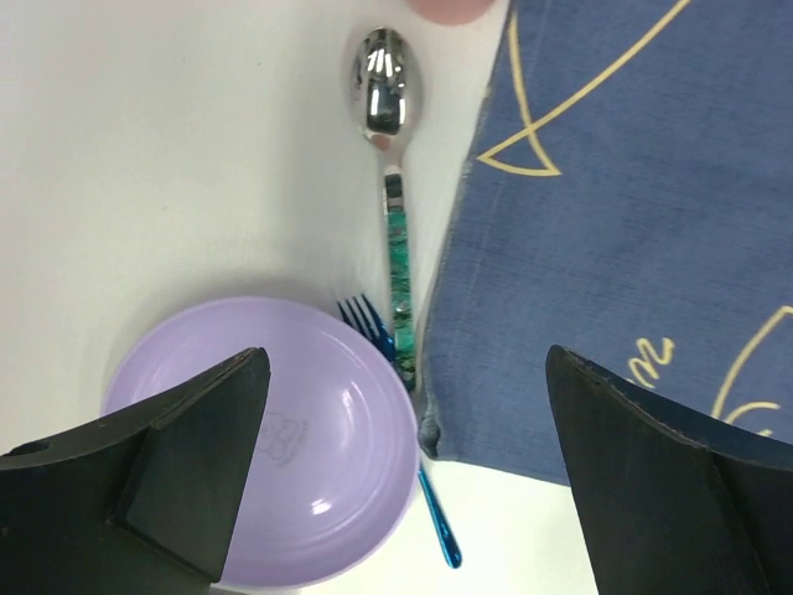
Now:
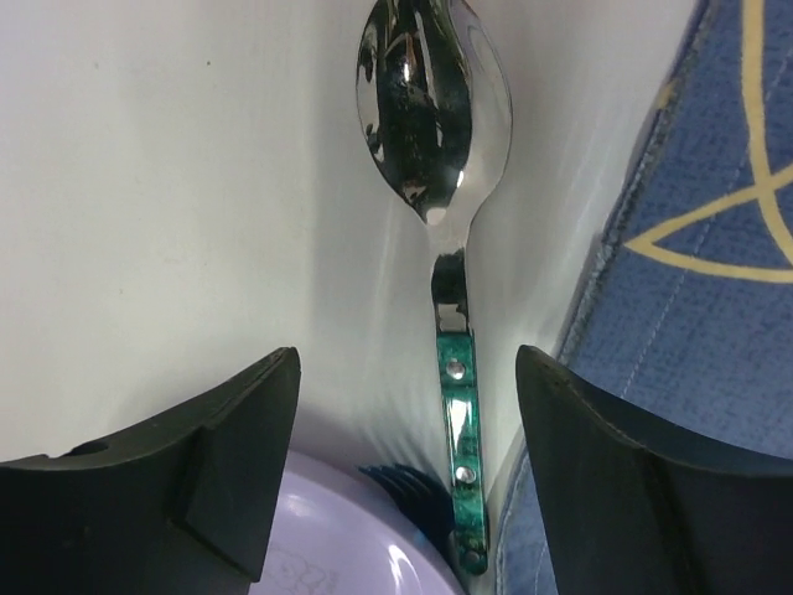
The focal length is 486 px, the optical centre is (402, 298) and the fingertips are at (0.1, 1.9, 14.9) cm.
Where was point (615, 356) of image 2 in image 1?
[478, 220]
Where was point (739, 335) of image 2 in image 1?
[531, 204]
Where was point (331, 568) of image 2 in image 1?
[303, 418]
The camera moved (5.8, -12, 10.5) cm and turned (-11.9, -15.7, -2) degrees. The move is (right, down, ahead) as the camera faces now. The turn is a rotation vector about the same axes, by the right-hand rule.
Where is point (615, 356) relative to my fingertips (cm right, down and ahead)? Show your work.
In image 1: (478, 220)
Lens distortion: small
Without the rotation = (478, 220) rotated by (11.9, 15.7, 2) degrees = (640, 104)
Parallax in y = 104 − 356 = -252 px
Pixels from centre = 104 − 298 = -194 px
Depth = (focal length × move down − pixels from centre × move ahead) ÷ parallax = (486 × (-12) − (-194) × 10.5) ÷ (-252) = (-5832 − (-2037)) ÷ (-252) = -3795 ÷ (-252) = 15.1 cm
Right of the camera = (x − centre x) × depth ÷ focal length = (615 − 402) × 15.1 ÷ 486 = 6.6 cm
Down from the camera = (y − centre y) × depth ÷ focal length = (356 − 298) × 15.1 ÷ 486 = 1.8 cm
From the fingertips = (right, down, depth) − fingertips = (6.6, 1.8, 15.1) − (0.1, 1.9, 14.9) = (6.5, -0.1, 0.2) cm
Would the fingertips close on that exact spot? no
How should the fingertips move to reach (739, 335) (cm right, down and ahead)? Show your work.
In image 1: (531, 204)
Lens distortion: small
Without the rotation = (531, 204) rotated by (11.9, 15.7, 2) degrees = (711, 81)
Parallax in y = 81 − 335 = -254 px
Pixels from centre = 81 − 298 = -217 px
Depth = (focal length × move down − pixels from centre × move ahead) ÷ parallax = (486 × (-12) − (-217) × 10.5) ÷ (-254) = (-5832 − (-2278.5)) ÷ (-254) = -3553.5 ÷ (-254) = 14.0 cm
Right of the camera = (x − centre x) × depth ÷ focal length = (739 − 402) × 14.0 ÷ 486 = 9.7 cm
Down from the camera = (y − centre y) × depth ÷ focal length = (335 − 298) × 14.0 ÷ 486 = 1.1 cm
From the fingertips = (right, down, depth) − fingertips = (9.7, 1.1, 14.0) − (0.1, 1.9, 14.9) = (9.6, -0.8, -0.9) cm
Would the fingertips close on that exact spot? no
